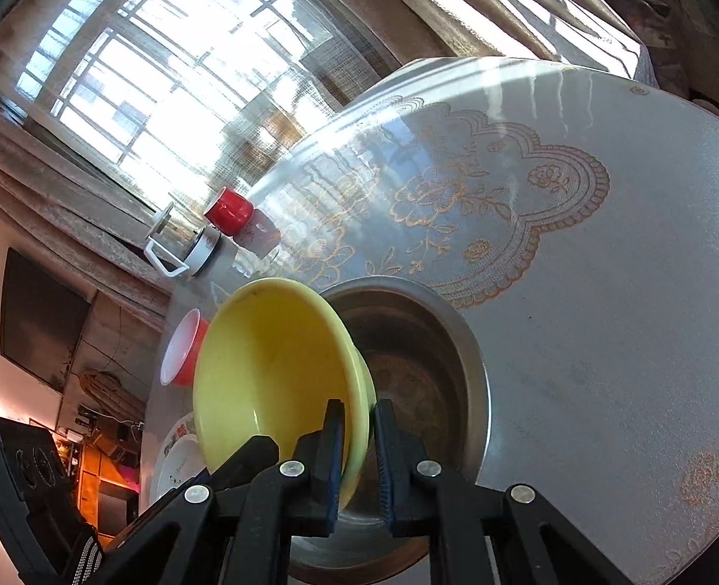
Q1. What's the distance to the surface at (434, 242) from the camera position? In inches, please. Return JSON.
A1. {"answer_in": 9.6}

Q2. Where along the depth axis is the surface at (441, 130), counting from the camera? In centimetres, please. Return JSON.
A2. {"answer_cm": 34.1}

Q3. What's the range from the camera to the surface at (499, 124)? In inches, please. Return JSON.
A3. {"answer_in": 11.0}

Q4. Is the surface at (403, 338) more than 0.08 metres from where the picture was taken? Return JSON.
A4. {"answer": true}

